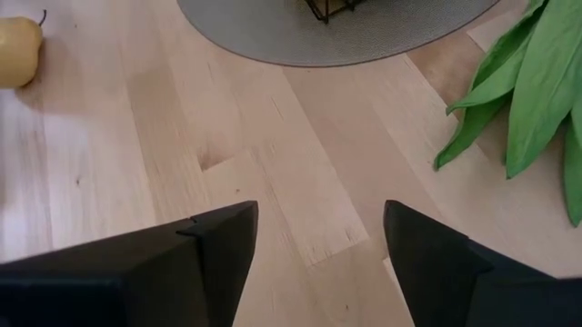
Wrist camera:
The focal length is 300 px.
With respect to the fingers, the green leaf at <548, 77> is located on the right.
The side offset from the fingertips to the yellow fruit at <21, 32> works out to 11.3in left.
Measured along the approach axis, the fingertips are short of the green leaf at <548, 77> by 3.1in.
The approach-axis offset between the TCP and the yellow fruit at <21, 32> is 9.1in.
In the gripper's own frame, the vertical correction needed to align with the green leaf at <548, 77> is 1.7in up.
